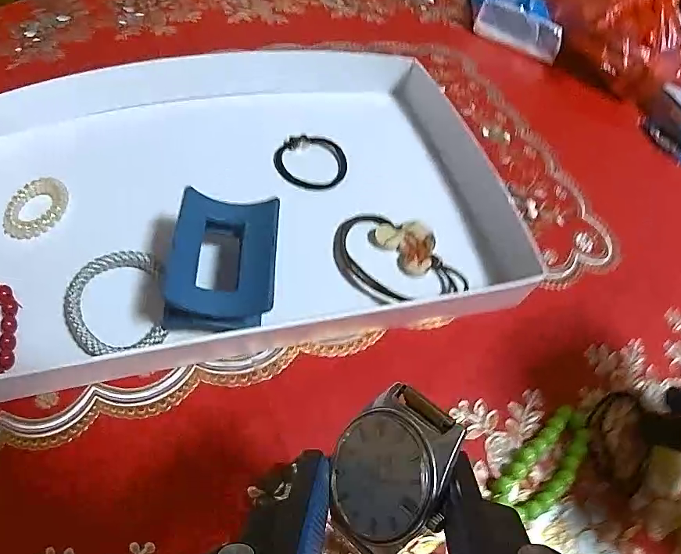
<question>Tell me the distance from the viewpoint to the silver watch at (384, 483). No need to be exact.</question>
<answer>around 11 centimetres</answer>
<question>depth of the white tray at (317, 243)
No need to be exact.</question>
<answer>around 27 centimetres</answer>
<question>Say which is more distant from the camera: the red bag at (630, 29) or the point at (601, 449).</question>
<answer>the red bag at (630, 29)</answer>
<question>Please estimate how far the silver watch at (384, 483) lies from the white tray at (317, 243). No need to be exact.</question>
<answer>around 17 centimetres</answer>
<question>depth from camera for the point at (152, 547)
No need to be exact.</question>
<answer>around 17 centimetres</answer>
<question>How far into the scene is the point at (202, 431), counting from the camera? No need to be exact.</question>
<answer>around 20 centimetres</answer>
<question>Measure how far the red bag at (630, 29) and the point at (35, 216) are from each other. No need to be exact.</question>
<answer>around 58 centimetres</answer>
